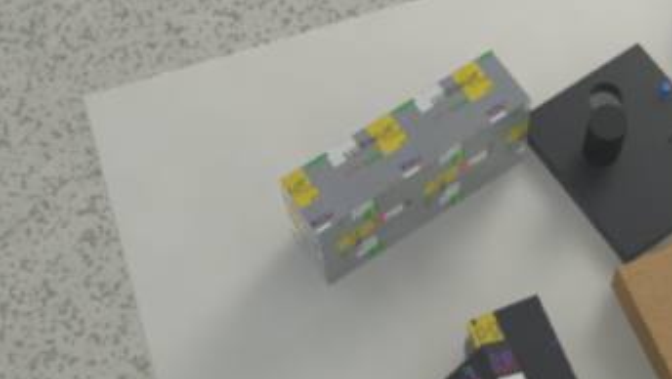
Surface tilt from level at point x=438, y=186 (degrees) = 90
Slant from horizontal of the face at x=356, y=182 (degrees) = 0
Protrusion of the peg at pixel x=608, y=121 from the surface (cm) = 4.9
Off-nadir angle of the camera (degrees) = 24
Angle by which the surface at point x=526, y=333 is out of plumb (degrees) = 90
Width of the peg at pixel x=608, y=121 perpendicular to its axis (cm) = 2.9
